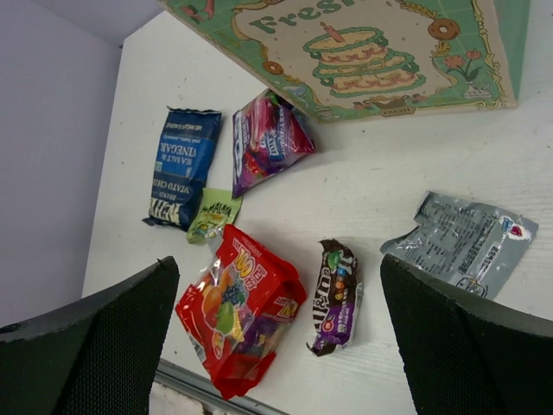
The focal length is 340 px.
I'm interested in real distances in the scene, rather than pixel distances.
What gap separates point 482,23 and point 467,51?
1.14 inches

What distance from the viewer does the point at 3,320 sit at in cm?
69.2

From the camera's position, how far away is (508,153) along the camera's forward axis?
286 mm

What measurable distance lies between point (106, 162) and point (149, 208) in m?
0.301

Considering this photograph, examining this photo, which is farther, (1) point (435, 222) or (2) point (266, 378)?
(2) point (266, 378)

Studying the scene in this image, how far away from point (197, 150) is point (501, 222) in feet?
1.385

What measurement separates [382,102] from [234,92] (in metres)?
0.282

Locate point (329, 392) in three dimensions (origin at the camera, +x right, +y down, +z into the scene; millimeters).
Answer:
(48, 187, 352)

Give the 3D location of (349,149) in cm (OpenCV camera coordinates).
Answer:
(7.5, -7.2, 38.7)

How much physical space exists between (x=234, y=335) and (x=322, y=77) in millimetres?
275

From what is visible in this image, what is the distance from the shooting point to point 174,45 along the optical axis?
0.692 metres

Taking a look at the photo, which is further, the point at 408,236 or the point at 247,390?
the point at 247,390

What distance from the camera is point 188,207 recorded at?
1.723ft

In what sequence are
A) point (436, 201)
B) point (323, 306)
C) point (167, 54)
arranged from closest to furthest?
point (436, 201) → point (323, 306) → point (167, 54)

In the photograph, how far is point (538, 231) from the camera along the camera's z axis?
0.265 metres

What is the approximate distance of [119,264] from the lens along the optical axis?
679 mm

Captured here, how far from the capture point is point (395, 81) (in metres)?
0.291

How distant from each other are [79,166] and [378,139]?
753 mm

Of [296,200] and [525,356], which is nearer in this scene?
[525,356]

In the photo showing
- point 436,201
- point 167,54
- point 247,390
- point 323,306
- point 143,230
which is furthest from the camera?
point 167,54

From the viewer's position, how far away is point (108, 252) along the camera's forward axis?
72.0 centimetres

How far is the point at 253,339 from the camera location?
0.360 metres

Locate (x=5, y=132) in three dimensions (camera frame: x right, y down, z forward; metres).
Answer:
(-0.591, -0.170, 0.714)
